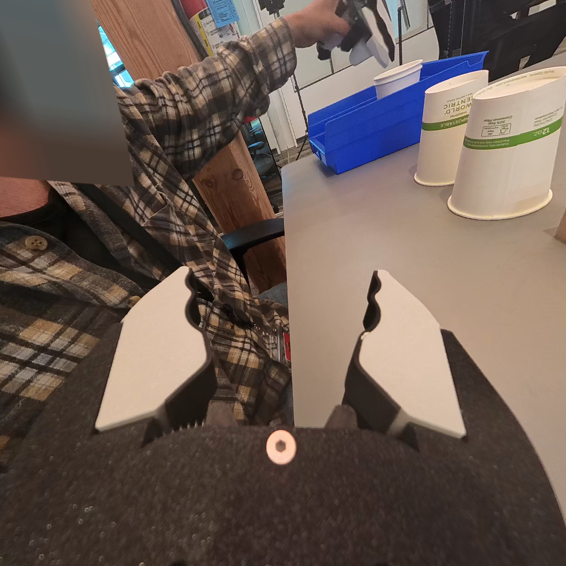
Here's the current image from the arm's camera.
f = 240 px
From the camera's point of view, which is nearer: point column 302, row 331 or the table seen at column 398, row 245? That would be point column 302, row 331.
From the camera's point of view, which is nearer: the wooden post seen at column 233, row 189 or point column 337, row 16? That would be point column 337, row 16.
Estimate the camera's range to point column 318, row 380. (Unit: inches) Point column 318, row 380 sits about 7.5 in away.
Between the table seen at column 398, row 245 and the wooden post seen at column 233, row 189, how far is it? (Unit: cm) It comes to 63.9 cm.
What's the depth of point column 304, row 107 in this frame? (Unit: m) 4.303 m from the camera.
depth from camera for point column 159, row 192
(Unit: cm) The camera is 30.0 cm from point column 159, row 192.
